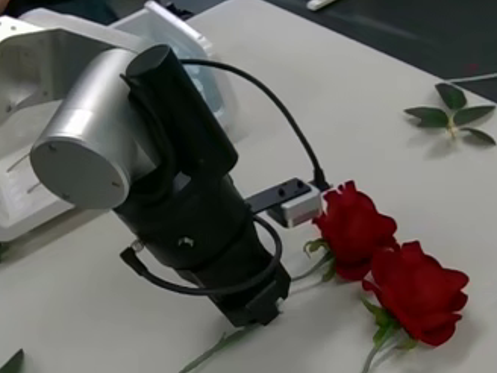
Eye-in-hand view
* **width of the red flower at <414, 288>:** 8.6 cm.
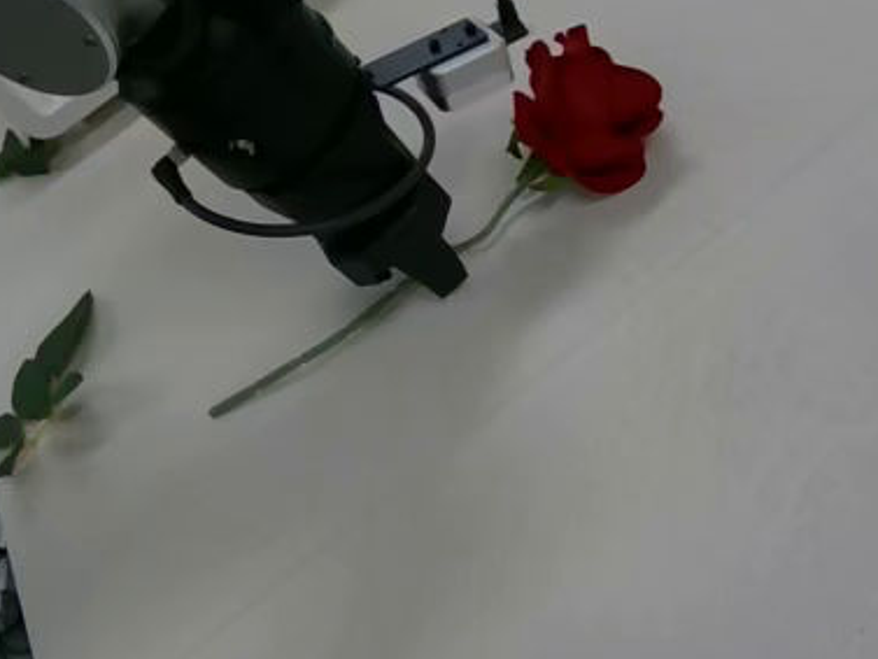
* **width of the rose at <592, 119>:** 7.9 cm.
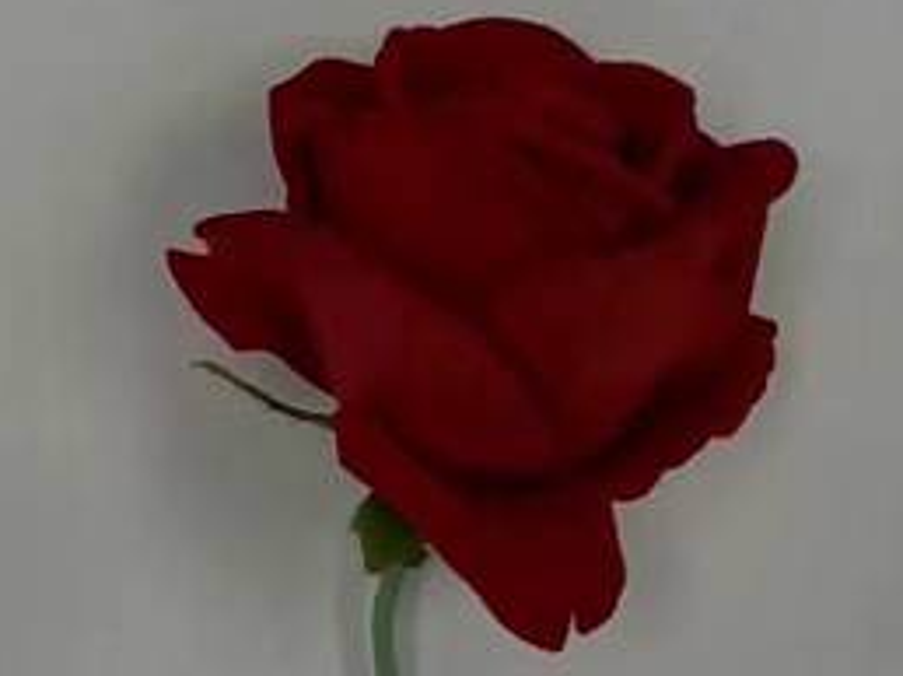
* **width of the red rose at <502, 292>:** 8.3 cm.
